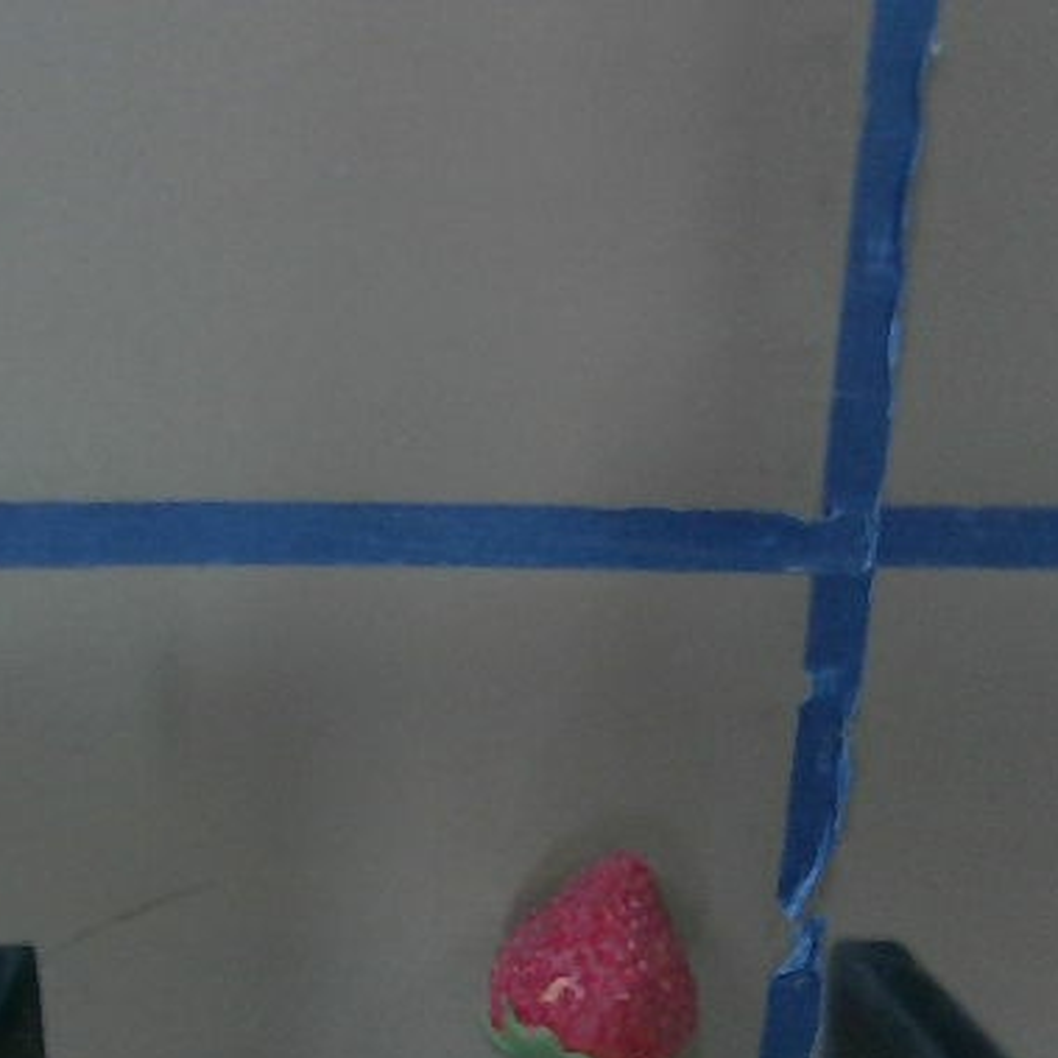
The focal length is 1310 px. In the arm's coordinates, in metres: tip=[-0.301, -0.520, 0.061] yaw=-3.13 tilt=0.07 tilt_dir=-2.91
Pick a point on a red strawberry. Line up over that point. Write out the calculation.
Red strawberry: at (595, 989)
Where the gripper would land: (392, 845)
Offset right in the picture ~ 0.028 m
Offset up in the picture ~ -0.015 m
Picture right, in the arm's axes = (cos(yaw), sin(yaw)) = (cos(-3.13), sin(-3.13)) = (-1.000, -0.012)
Picture up, in the arm's axes = (-sin(yaw), cos(yaw)) = (0.012, -1.000)
Move = offset right * picture right + offset up * picture up = 0.028 * (-1.000, -0.012) + (-0.015) * (0.012, -1.000) = (-0.028, 0.015) m
Target = tip + move = (-0.301, -0.520) + (-0.028, 0.015) = (-0.329, -0.505) m
Length of the move = sqrt((-0.028)**2 + 0.015**2) = 0.032 m
Already lined up (within 0.02 m)? 0.032 >= 0.02, so no
